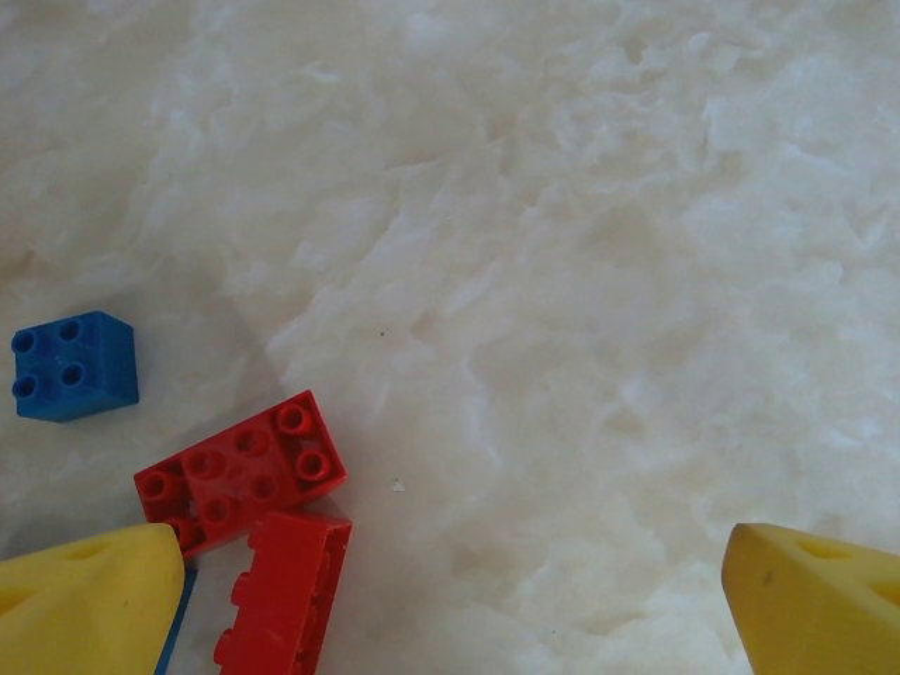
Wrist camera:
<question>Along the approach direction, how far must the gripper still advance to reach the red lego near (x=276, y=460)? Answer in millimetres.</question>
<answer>about 73 mm</answer>
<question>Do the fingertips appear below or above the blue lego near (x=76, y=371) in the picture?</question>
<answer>below</answer>
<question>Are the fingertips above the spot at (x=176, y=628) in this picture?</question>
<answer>yes</answer>
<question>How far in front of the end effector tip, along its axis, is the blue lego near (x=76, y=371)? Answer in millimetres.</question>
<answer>about 97 mm</answer>
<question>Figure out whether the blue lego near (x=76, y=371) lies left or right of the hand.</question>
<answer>left</answer>
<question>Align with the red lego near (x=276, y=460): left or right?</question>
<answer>left</answer>
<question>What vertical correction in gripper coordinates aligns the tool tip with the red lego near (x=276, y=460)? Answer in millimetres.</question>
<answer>down: 37 mm</answer>
